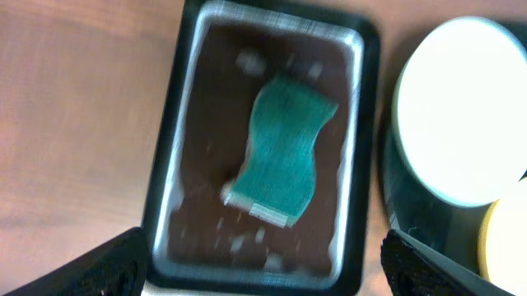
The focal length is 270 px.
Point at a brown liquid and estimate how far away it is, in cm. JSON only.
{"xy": [226, 90], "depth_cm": 27.2}
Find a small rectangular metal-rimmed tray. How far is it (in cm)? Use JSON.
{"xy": [222, 252], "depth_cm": 25.4}
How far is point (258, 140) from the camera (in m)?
0.27
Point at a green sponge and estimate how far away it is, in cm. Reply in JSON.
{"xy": [272, 190], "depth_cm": 26.2}
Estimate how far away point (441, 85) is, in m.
0.29
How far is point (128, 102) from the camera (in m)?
0.26
